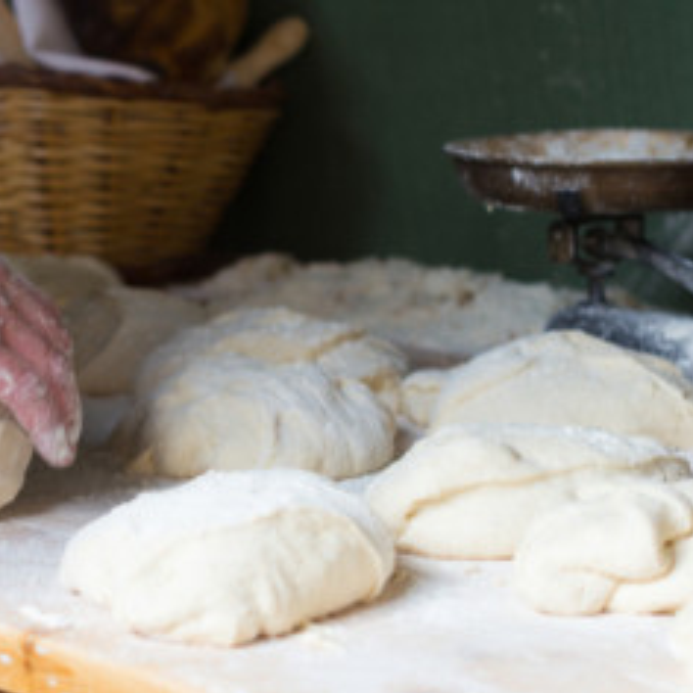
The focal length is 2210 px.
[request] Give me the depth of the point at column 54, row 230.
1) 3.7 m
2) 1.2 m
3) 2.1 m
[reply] 3
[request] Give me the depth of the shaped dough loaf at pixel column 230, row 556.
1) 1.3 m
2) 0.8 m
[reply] 1
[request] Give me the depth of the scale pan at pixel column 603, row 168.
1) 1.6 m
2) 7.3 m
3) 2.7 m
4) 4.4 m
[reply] 1
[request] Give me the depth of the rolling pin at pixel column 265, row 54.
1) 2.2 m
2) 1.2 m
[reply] 1
